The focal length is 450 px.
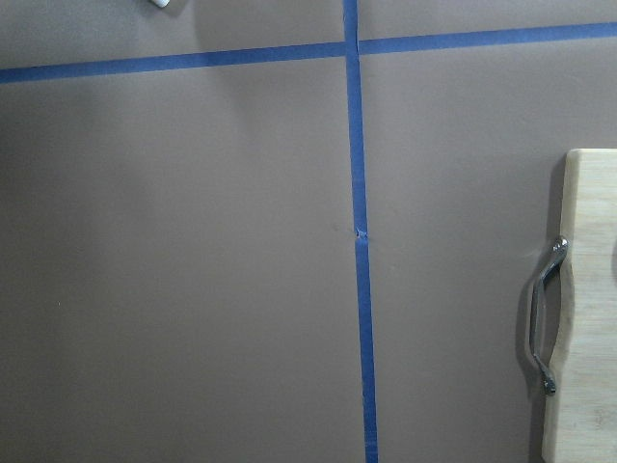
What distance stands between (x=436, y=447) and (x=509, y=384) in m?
0.07

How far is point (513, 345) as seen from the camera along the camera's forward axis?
335 mm

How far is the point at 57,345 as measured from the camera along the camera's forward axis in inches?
13.76

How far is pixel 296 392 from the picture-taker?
1.136 feet

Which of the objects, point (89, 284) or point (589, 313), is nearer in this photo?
point (589, 313)

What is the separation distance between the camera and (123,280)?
1.118ft

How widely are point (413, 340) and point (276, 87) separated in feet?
0.69

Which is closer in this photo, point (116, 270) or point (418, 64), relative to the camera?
point (418, 64)

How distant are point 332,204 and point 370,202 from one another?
0.03 metres

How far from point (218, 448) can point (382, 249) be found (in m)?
0.20

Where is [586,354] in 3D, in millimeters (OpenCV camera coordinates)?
(199, 86, 320)

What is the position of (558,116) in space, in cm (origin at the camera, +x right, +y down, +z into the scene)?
(17.6, -8.3, 31.5)

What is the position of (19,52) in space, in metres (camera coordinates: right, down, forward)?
(-0.209, -0.132, 0.323)

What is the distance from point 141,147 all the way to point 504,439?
13.86 inches

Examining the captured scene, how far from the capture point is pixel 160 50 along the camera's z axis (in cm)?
31.9

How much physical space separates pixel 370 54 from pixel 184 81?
134 mm

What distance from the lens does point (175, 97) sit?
12.72 inches

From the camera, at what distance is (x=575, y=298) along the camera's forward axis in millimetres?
316

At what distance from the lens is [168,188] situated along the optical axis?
1.087 ft

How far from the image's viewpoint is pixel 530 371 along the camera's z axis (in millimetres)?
337

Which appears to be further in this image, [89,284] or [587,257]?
[89,284]
